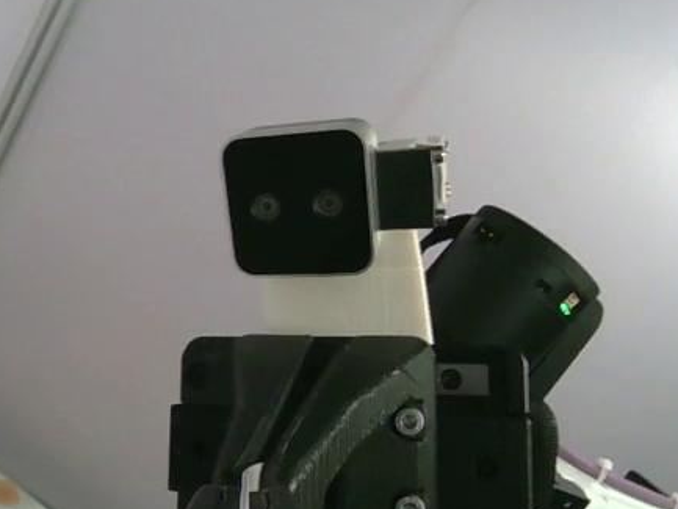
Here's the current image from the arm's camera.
The spot at pixel 212,19 is at a depth of 0.799 metres.
Between the spot at pixel 602,39 and the spot at pixel 382,218, the one that comes first in depth is the spot at pixel 382,218.
The spot at pixel 28,403 sits 0.866 metres from the camera.
Comparing how far the spot at pixel 515,480 and the spot at pixel 49,93 are from the camera, the nearer is the spot at pixel 515,480.
The spot at pixel 28,61 has a depth from the camera of 0.807 metres.
